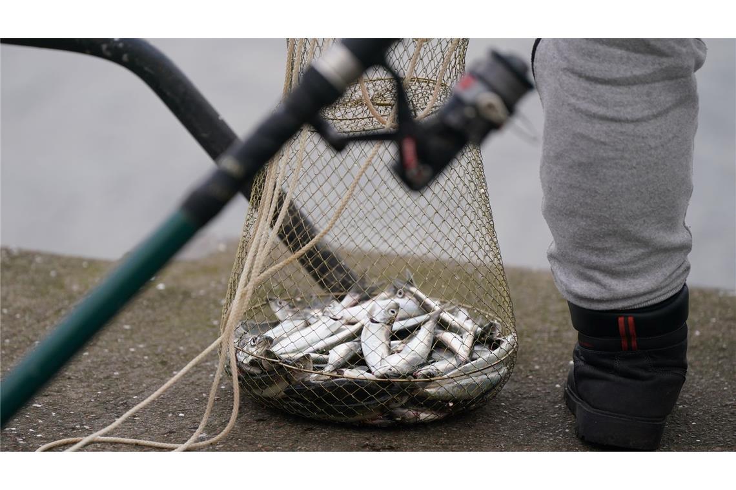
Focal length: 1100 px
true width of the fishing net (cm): 29
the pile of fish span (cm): 30
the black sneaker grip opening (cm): 11
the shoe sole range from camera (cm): 111
